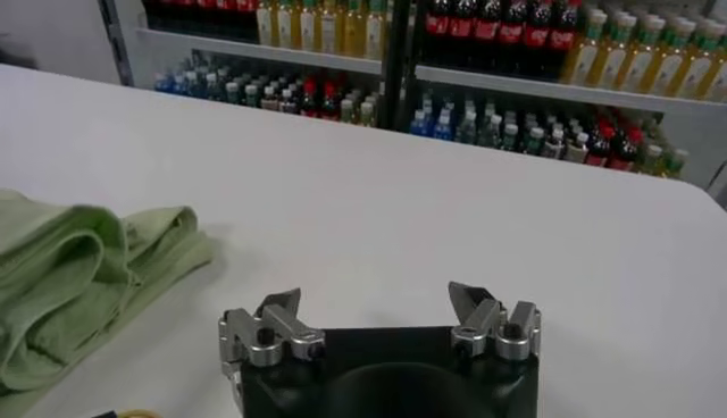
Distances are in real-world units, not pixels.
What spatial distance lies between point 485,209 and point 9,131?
1.969 ft

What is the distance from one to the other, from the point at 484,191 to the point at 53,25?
273.2cm

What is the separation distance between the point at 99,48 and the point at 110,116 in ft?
6.983

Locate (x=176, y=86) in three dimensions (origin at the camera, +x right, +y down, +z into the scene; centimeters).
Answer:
(-71.6, -47.5, 140.3)

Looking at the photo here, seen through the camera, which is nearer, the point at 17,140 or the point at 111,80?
the point at 17,140

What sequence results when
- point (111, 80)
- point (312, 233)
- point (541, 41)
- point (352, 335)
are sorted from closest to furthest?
point (352, 335)
point (312, 233)
point (541, 41)
point (111, 80)

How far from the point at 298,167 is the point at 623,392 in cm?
37.4

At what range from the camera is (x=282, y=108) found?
1350 millimetres

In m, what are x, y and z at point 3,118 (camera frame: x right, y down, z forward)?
(-0.491, -0.128, 0.505)

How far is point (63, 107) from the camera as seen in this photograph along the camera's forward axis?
0.547 m

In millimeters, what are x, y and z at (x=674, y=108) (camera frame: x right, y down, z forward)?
(876, -300, 1067)

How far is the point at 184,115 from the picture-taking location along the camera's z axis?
1.811ft

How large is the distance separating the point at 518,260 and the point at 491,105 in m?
1.096

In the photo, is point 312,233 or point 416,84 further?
point 416,84

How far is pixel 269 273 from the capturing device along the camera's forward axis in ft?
1.048

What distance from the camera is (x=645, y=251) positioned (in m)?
0.379

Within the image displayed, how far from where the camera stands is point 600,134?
1187 millimetres

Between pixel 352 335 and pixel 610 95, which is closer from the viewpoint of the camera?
pixel 352 335

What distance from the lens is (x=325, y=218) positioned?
385mm

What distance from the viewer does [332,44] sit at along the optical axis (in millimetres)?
1214

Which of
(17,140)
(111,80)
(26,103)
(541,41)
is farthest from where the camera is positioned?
(111,80)

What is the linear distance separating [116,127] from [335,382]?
20.66 inches

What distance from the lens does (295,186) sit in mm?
426
